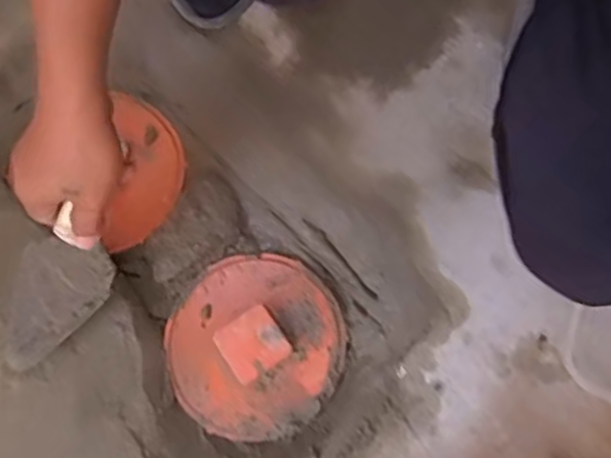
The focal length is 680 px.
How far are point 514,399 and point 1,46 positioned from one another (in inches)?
24.76

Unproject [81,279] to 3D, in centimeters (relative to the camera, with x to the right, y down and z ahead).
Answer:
(-20.4, 4.6, 63.6)

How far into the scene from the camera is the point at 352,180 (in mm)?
684

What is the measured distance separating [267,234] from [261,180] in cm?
5.8

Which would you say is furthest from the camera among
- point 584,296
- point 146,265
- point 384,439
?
point 146,265

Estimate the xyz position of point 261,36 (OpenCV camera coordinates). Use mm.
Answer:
(-46, -204, 713)

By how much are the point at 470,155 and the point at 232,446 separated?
368mm

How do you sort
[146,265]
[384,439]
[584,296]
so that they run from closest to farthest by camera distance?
[584,296], [384,439], [146,265]

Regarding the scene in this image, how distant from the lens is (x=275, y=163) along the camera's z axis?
68.2cm

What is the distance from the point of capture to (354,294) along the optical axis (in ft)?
2.204

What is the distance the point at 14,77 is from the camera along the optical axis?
2.351 ft

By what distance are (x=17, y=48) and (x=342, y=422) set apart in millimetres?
506

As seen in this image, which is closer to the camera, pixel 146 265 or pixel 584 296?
pixel 584 296

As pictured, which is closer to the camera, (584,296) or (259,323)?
(584,296)

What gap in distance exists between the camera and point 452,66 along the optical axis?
703 millimetres

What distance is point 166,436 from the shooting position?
65.0 cm

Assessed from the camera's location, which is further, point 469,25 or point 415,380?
point 469,25

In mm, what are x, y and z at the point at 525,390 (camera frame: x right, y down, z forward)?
(207, 151, 638)

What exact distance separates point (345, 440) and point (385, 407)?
47mm

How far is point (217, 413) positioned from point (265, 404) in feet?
0.157

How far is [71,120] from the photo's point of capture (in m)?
0.470

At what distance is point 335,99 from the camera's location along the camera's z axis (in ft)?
2.291

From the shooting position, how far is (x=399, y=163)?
687 mm
